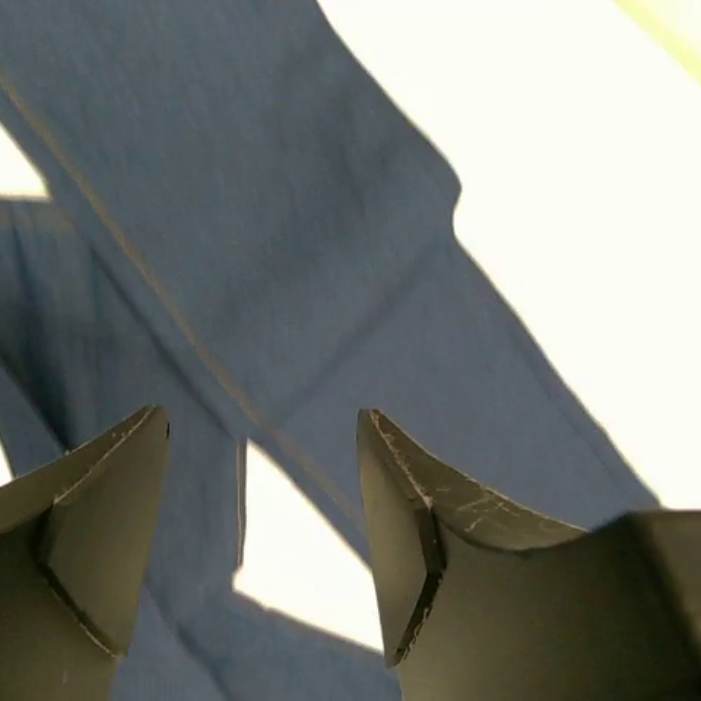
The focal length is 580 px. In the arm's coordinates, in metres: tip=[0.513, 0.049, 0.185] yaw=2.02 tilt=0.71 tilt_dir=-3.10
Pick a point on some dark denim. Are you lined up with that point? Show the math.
Dark denim: at (243, 262)
Spot straight below the gripper: (170, 313)
Error right in the picture ≈ 0.040 m
Error up in the picture ≈ 0.026 m
Picture right, in the arm's axes = (cos(yaw), sin(yaw)) = (cos(2.02), sin(2.02)) = (-0.434, 0.901)
Picture up, in the arm's axes = (-sin(yaw), cos(yaw)) = (-0.901, -0.434)
Move = error right * picture right + error up * picture up = 0.040 * (-0.434, 0.901) + 0.026 * (-0.901, -0.434) = (-0.041, 0.025) m
Goal = tip + move = (0.513, 0.049) + (-0.041, 0.025) = (0.472, 0.074) m
Length of the move = sqrt((-0.041)^2 + 0.025^2) = 0.048 m
Lined up (within 0.02 m)? 0.048 >= 0.02, so no
